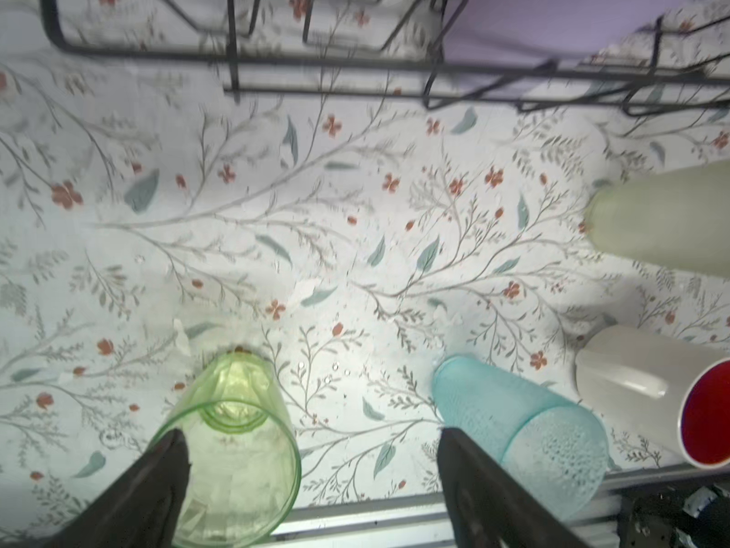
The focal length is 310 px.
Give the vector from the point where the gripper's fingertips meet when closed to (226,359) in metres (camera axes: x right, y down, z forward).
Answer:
(-0.089, 0.010, 0.126)

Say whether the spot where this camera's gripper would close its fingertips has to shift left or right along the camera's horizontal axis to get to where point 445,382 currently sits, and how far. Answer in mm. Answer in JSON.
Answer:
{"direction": "right", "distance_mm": 80}

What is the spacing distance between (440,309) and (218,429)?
0.681 ft

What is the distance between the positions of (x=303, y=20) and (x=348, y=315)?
0.210 m

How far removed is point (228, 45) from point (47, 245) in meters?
0.182

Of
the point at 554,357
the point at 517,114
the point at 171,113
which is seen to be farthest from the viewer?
the point at 554,357

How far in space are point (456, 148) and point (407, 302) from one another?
12.6 centimetres

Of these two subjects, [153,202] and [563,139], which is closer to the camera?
[153,202]

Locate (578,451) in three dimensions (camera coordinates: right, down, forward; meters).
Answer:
(0.139, 0.110, 0.230)

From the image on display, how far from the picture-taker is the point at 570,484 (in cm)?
22.8

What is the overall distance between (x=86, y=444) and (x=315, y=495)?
190 millimetres

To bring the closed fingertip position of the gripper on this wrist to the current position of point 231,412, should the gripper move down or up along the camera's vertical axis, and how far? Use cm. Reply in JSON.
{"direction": "down", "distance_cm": 5.4}

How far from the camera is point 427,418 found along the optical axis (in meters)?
0.295

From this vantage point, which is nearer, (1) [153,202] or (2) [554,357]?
(1) [153,202]

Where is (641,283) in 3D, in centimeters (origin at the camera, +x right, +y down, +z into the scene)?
(26.6, 0.8, 34.8)

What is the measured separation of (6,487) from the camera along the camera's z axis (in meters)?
0.191

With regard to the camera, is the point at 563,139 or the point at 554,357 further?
the point at 554,357

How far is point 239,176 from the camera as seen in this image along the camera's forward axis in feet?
0.708

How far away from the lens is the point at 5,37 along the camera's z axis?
0.160 meters

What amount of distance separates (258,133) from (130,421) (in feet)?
0.751

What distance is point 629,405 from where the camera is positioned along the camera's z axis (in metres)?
0.287

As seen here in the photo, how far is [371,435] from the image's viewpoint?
11.00 inches

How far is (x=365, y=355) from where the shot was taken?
0.877 ft

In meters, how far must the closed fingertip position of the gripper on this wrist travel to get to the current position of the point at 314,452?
0.199

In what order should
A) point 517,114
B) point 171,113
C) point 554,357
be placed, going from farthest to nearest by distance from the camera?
point 554,357 > point 517,114 > point 171,113

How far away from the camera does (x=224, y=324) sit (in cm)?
22.6

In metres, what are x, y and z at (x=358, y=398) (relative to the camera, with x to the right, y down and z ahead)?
(-0.008, 0.102, 0.271)
